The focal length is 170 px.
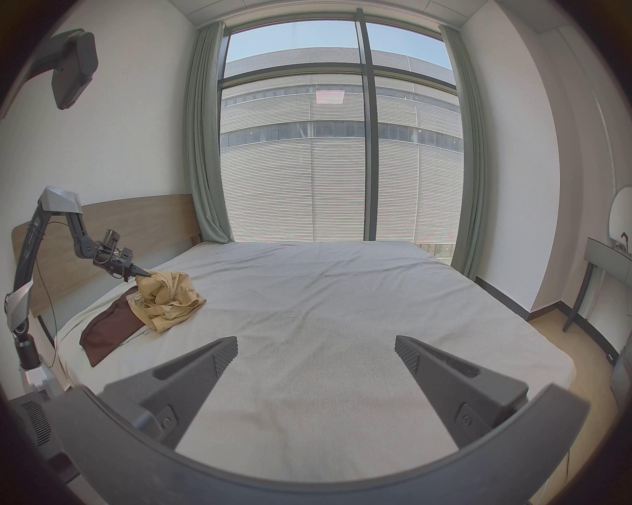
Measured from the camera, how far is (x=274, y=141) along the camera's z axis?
1.332 metres

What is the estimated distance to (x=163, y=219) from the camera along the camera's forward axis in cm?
101.9

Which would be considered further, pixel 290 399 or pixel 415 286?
pixel 415 286

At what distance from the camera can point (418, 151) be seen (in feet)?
4.037

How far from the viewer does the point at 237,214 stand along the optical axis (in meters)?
1.497

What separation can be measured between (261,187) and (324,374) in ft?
4.888

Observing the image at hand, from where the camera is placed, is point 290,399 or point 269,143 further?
point 269,143

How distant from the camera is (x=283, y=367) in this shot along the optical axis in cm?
34.7

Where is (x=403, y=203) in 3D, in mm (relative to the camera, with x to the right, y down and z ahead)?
(778, -434, 1374)

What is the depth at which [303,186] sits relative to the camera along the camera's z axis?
145.2 centimetres

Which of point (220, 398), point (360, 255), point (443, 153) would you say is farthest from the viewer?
point (443, 153)

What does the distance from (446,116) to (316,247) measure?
5.848ft

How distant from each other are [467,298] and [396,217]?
3.299 feet

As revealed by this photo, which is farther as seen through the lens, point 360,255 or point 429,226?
point 429,226

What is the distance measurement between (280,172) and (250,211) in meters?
0.452

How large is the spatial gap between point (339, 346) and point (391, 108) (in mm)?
1786

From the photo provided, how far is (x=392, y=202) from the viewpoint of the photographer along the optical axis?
1.378 meters

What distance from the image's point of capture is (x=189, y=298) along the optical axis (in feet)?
1.682

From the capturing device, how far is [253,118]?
126.2cm

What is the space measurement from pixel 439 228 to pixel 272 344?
1.710m

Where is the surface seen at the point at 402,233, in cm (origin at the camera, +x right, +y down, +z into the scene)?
(79.3, -17.3, 145.4)

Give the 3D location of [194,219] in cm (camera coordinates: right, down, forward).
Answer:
(-112.9, -30.8, 137.3)

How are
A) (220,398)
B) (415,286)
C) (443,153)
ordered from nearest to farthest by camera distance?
(220,398)
(415,286)
(443,153)
